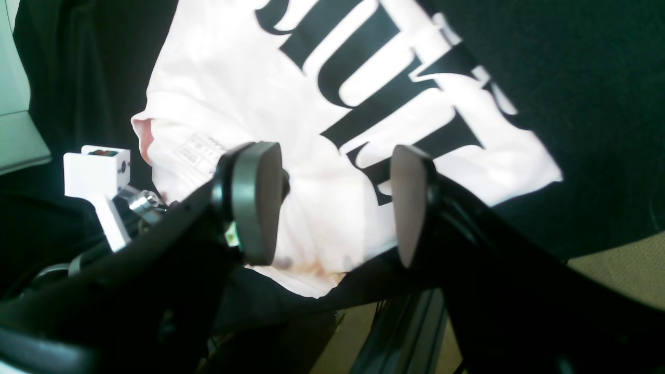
- depth at the point at (578, 80): 146 mm
- more distant of the point at (302, 33) / the point at (438, 350): the point at (438, 350)
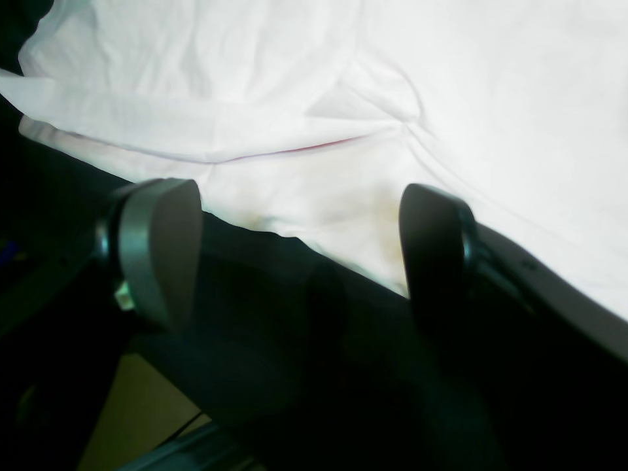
- depth at the point at (180, 19): 297 mm
- more distant of the point at (252, 90) / the point at (158, 134): the point at (158, 134)
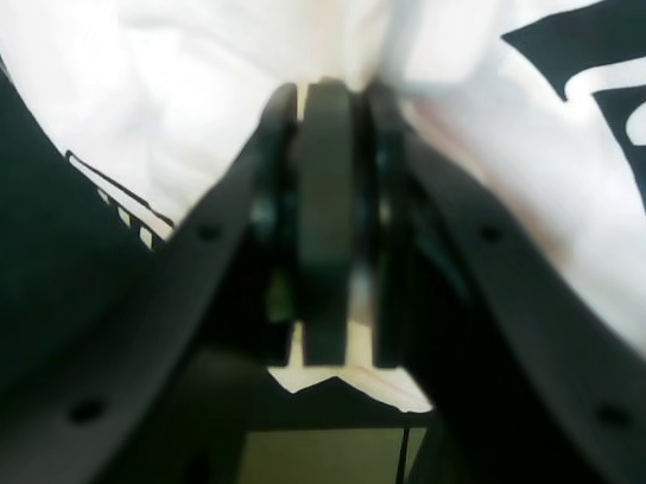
- depth at the point at (196, 254): 83 mm
- more distant of the point at (513, 273) / the point at (108, 255): the point at (108, 255)
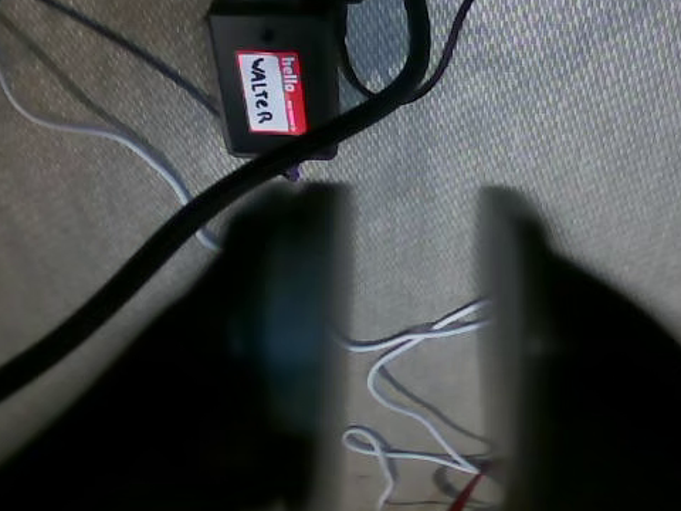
- depth at the point at (610, 122): 659 mm
- more distant of the point at (291, 51) / the point at (454, 318): the point at (454, 318)
